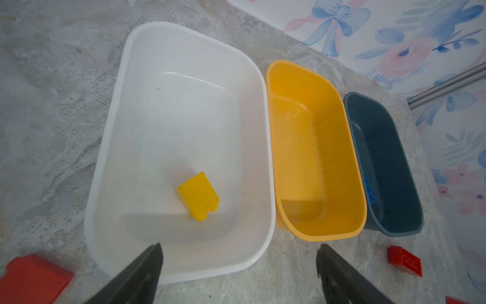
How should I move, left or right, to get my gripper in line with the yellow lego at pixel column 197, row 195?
left

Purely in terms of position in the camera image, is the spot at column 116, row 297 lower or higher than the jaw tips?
lower

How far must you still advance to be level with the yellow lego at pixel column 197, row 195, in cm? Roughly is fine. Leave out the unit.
9

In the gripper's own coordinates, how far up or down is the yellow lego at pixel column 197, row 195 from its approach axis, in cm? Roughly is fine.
down by 3

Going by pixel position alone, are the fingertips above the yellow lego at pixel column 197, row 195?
no

